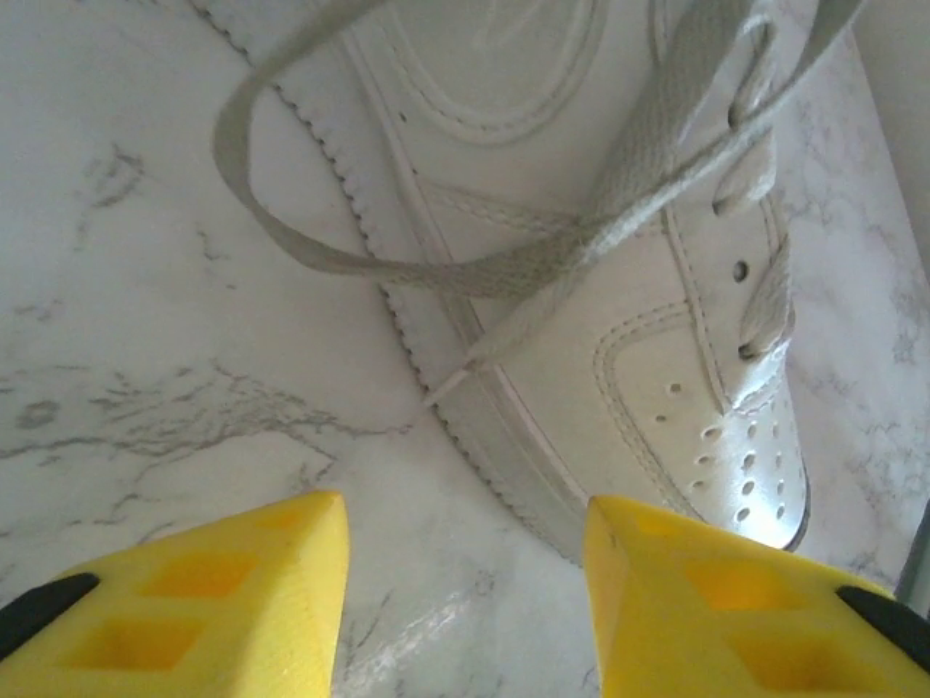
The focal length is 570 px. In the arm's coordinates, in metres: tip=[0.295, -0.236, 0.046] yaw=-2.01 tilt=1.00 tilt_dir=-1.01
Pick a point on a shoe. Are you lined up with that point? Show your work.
Shoe: at (644, 393)
Where the gripper would land if lowered straight down: (358, 518)
Error right in the image ~ 0.035 m
Error up in the image ~ 0.025 m
Image right, in the arm's axes = (cos(yaw), sin(yaw)) = (cos(-2.01), sin(-2.01)) = (-0.425, -0.905)
Image up, in the arm's axes = (-sin(yaw), cos(yaw)) = (0.905, -0.425)
Move = error right * image right + error up * image up = 0.035 * (-0.425, -0.905) + 0.025 * (0.905, -0.425) = (0.008, -0.042) m
Goal = tip + move = (0.295, -0.236) + (0.008, -0.042) = (0.303, -0.278) m
Length of the move = sqrt(0.008**2 + (-0.042)**2) = 0.043 m
Lined up (within 0.02 m)? 0.043 >= 0.02, so no
